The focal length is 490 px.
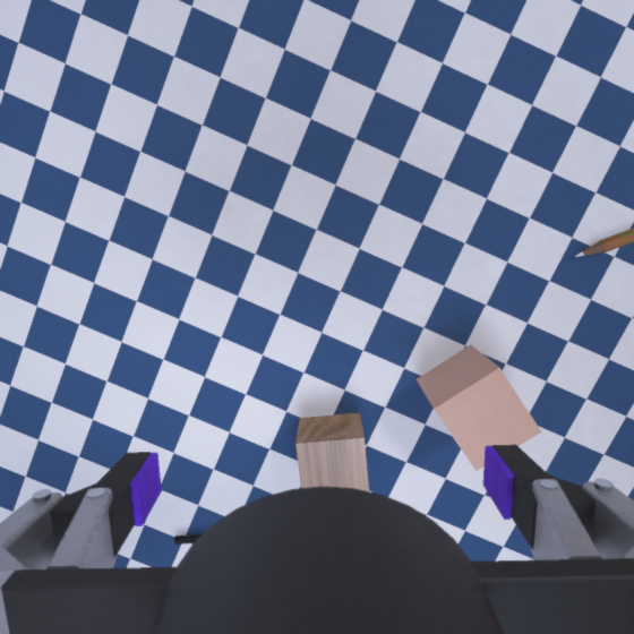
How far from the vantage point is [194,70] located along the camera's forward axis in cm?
28.9

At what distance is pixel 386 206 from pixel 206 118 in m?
0.12

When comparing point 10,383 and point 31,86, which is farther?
point 10,383

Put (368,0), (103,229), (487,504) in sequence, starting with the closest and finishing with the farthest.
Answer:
(368,0) < (103,229) < (487,504)

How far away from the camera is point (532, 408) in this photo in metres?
0.32

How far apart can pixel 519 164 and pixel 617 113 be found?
0.06 m

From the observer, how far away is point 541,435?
0.32 meters

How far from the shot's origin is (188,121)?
294mm

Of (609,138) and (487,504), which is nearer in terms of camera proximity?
(609,138)

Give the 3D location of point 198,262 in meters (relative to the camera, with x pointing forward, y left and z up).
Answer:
(0.308, 0.075, 0.035)

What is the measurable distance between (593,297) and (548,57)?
0.479ft

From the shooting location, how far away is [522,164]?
11.55 inches

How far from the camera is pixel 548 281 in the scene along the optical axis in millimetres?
305

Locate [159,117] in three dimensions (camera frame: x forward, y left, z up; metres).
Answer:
(0.294, 0.095, 0.121)

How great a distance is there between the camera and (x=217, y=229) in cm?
30.4

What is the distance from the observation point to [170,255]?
0.31 metres

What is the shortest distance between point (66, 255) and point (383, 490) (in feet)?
0.85
